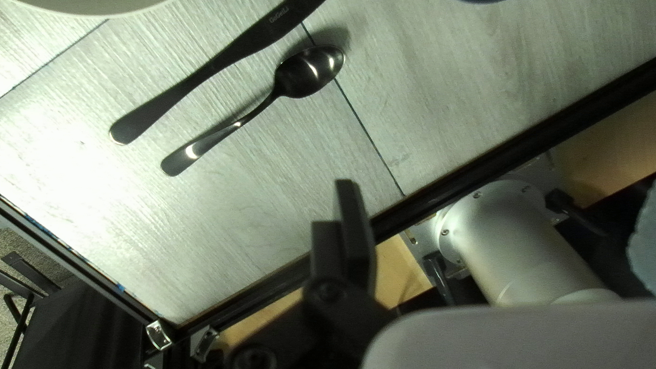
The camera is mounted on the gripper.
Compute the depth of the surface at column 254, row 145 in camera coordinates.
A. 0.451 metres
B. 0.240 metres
A.

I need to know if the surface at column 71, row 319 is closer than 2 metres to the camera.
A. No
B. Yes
B.

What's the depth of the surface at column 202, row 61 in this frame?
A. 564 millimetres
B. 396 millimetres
B.

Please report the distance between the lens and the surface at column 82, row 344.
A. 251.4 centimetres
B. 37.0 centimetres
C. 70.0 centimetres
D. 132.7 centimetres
D.

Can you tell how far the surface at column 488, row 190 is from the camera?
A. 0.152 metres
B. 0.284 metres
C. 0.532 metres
C.

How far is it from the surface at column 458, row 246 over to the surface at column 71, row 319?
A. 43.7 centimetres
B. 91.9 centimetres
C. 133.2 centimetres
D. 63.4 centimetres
C.

